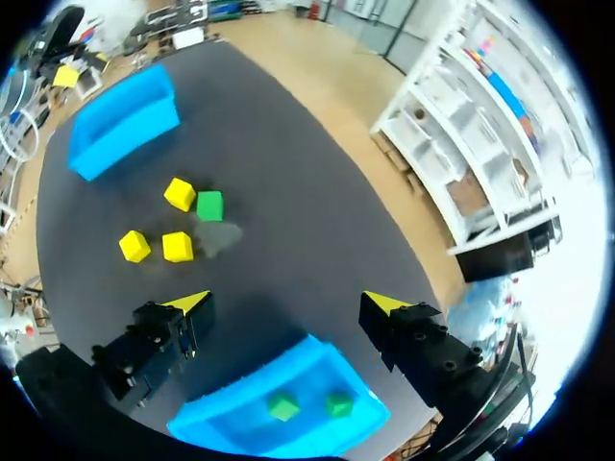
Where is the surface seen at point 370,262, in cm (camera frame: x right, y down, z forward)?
(10.8, 5.5, 27.7)

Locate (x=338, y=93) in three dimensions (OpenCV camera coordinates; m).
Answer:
(0.368, -1.117, 1.447)

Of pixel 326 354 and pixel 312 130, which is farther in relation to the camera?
pixel 312 130

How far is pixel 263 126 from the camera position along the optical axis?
31.8cm

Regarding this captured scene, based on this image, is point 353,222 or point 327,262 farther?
point 353,222

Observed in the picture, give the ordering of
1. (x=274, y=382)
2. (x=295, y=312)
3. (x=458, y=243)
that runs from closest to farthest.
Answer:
(x=274, y=382) < (x=295, y=312) < (x=458, y=243)

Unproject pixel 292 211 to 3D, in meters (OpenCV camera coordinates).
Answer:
(-0.004, -0.017, 0.280)

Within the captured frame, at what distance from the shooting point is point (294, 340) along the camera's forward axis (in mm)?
229

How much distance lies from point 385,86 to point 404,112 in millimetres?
973

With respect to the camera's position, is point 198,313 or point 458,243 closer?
point 198,313

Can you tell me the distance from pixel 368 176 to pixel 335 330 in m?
1.175

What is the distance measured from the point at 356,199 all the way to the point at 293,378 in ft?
0.905

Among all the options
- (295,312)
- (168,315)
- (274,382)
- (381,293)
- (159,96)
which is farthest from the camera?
(159,96)

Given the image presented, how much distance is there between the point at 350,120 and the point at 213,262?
149.3 centimetres

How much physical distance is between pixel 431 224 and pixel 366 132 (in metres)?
0.834

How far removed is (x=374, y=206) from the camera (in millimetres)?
305

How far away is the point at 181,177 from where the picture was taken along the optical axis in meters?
0.267

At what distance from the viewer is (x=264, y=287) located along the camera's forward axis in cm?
24.4

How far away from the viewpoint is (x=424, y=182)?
3.831 feet

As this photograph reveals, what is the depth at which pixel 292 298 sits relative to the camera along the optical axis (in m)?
0.246

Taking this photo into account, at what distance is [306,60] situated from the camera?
5.082 ft

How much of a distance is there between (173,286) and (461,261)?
5.654 feet

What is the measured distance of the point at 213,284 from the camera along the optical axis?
23.4 cm
